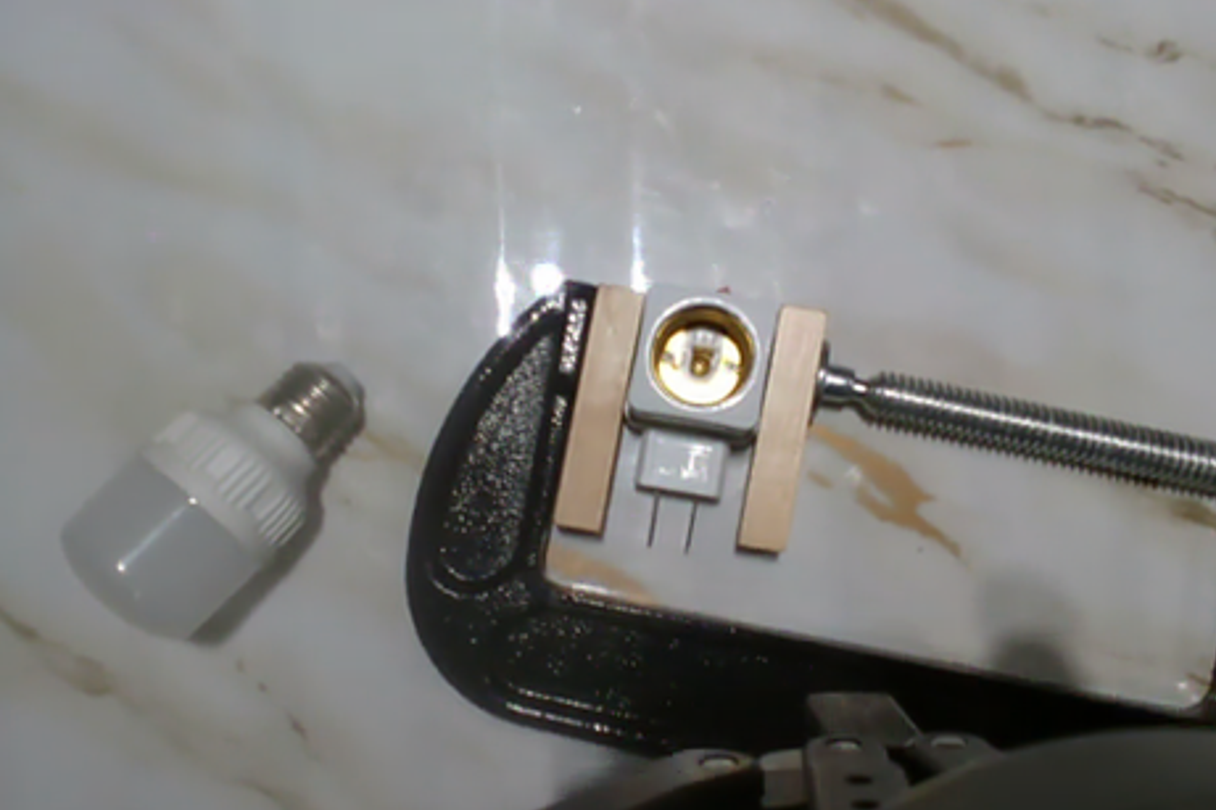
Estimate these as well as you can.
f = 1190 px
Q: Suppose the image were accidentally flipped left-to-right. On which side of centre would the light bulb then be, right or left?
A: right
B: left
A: A
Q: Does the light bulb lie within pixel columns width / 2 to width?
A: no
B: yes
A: A
